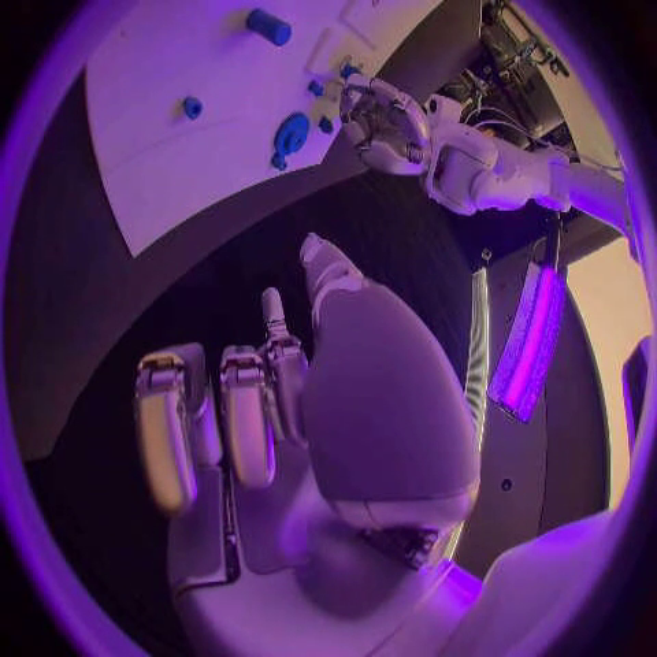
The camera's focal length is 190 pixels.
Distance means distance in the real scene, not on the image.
Operator: The point at (247,245) is how far from the point at (219,247)?
Robot: Approximately 6.1 centimeters.
Operator: What's the camera's distance to the point at (200,230)?
Robot: Depth: 24.8 centimeters.
Operator: Estimate how far from the lens the point at (274,215) is.
Robot: 43.4 centimeters from the camera.
Operator: Compute the depth of the point at (247,245) in camera coordinates.
Robot: Maybe 37.3 centimeters.
